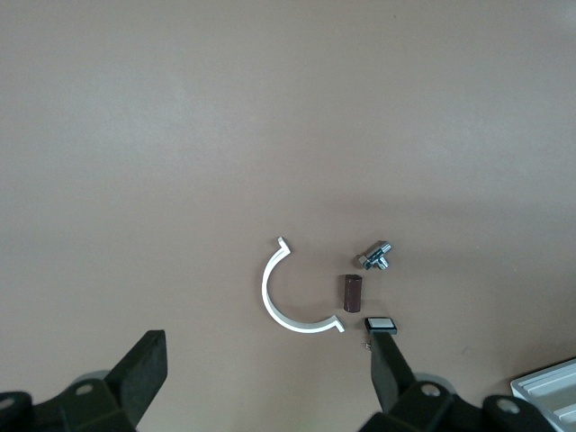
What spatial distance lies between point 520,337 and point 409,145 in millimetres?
427

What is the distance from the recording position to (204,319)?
24.46 inches

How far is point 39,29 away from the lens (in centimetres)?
53.1

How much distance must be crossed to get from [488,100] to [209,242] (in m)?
0.528

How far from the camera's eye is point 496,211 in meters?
0.613

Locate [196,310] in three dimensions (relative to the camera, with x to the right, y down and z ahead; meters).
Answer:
(-0.167, 0.162, 0.618)

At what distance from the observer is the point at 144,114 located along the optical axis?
0.559 m

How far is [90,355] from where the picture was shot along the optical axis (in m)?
0.623

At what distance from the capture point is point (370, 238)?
0.610 metres

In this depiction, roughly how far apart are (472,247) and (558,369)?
292 mm

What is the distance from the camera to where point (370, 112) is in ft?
1.883

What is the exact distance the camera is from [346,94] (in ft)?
1.861

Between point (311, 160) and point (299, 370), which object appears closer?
point (311, 160)

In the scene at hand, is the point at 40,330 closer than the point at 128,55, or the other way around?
the point at 128,55

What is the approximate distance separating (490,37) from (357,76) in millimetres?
227

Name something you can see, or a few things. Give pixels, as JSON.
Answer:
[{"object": "white half-ring", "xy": [272, 308]}]

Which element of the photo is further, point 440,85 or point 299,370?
point 299,370

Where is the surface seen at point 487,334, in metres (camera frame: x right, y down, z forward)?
(0.370, 0.216, 0.651)
